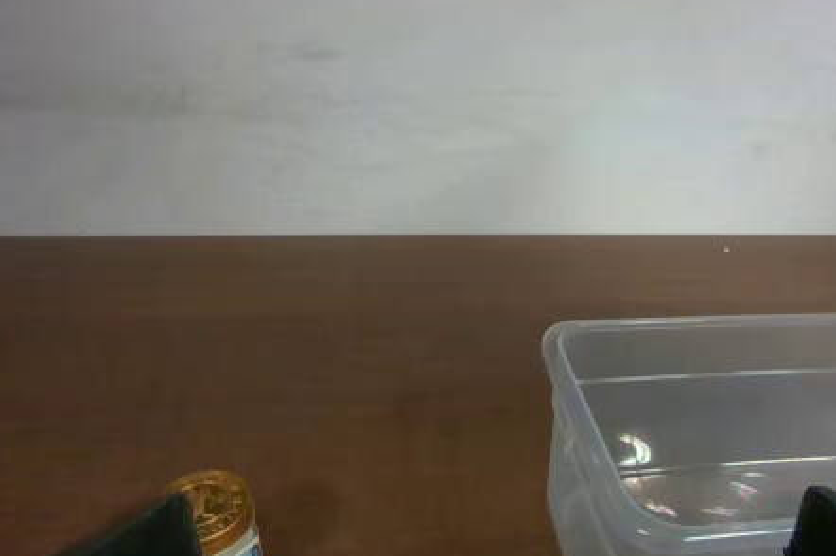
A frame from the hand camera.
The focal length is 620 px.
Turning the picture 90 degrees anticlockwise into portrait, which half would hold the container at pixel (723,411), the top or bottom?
top

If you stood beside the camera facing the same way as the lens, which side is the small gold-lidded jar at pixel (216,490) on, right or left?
left

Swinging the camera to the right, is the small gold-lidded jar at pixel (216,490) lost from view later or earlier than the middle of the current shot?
earlier

